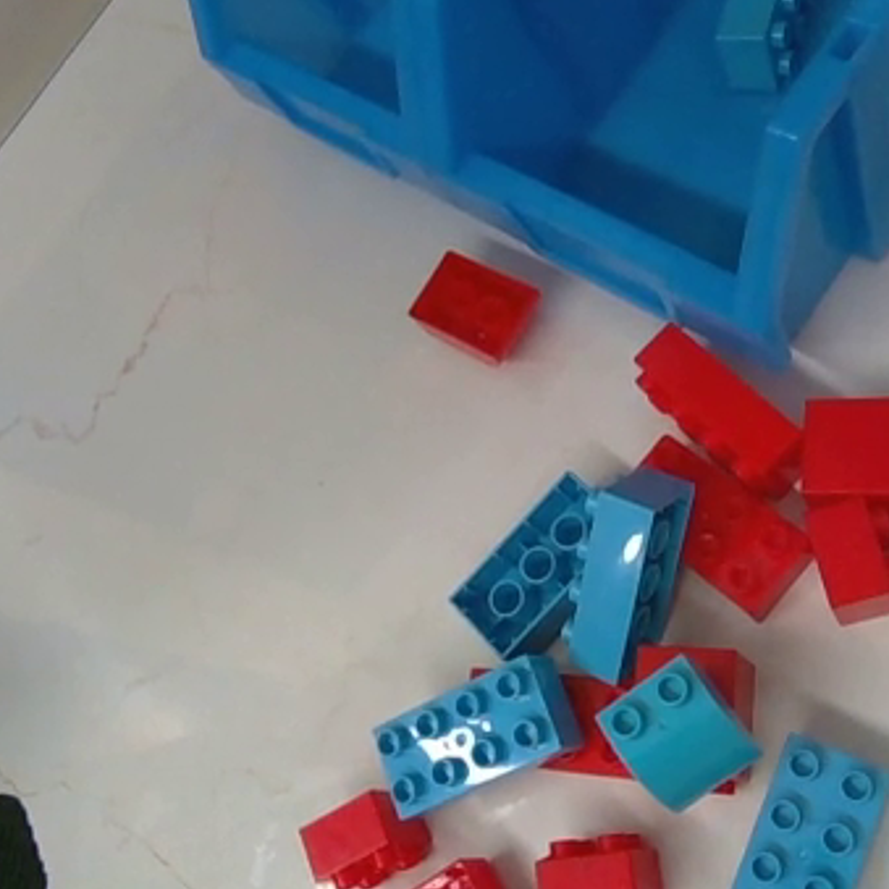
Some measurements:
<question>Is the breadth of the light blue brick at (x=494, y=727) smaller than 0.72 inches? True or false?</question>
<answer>false</answer>
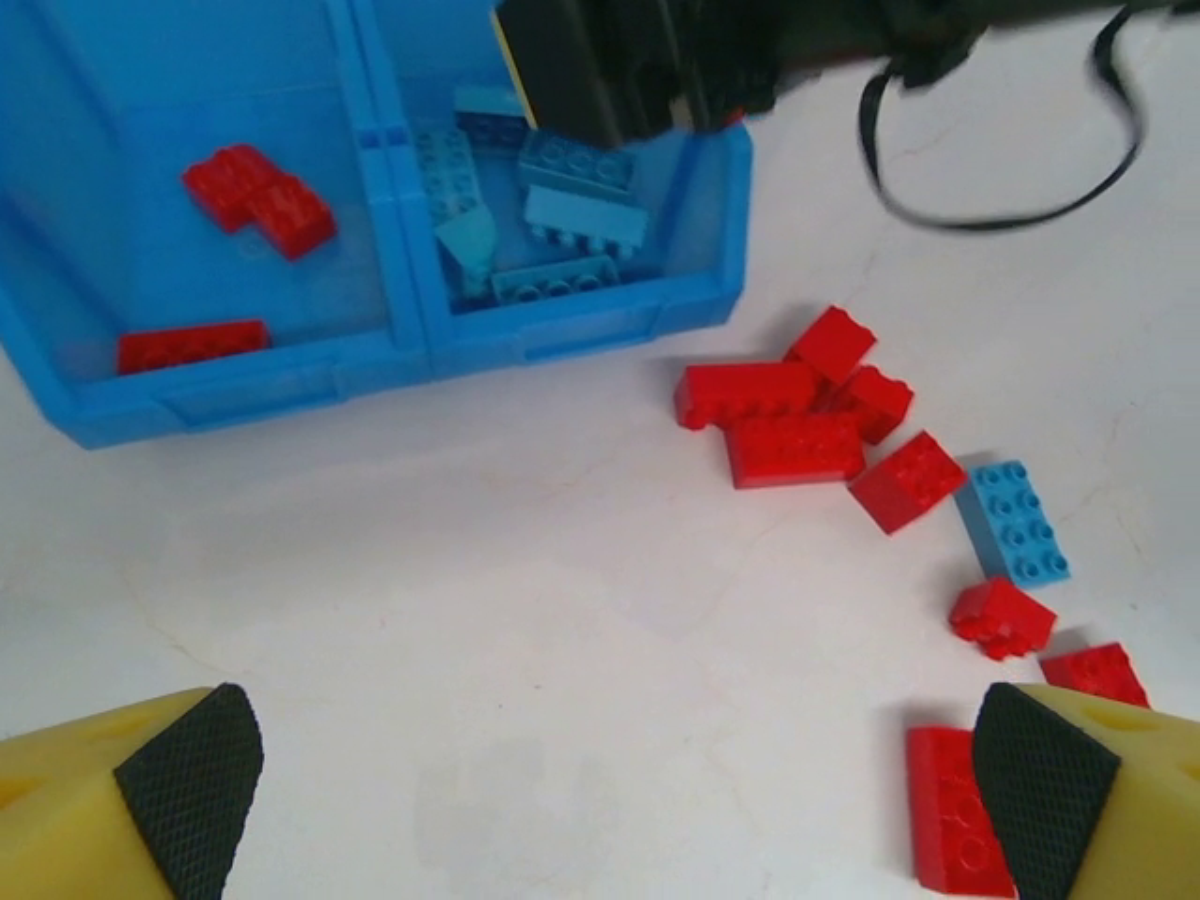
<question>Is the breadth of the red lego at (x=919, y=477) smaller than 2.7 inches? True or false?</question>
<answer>true</answer>
